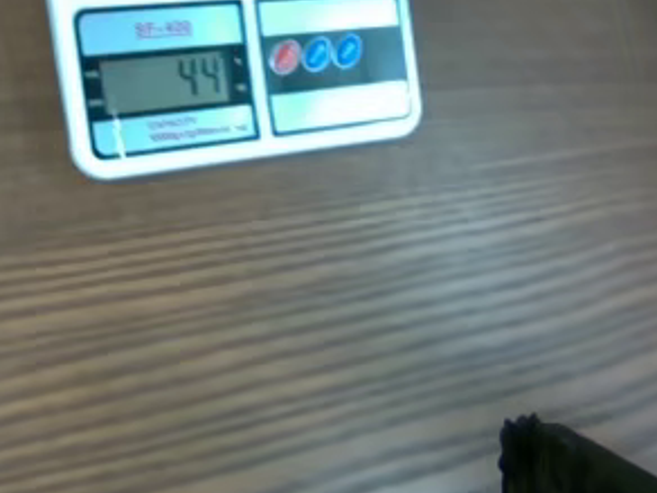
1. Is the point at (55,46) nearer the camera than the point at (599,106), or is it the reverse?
The point at (55,46)
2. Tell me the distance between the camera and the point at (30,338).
Roughly 25.2 cm
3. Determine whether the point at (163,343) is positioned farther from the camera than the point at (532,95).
No
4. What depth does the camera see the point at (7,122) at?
Roughly 25.2 cm
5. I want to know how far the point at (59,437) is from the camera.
Roughly 25.5 cm
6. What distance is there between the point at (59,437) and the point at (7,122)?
Roughly 11.7 cm
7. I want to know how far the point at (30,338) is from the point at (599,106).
Roughly 29.8 cm
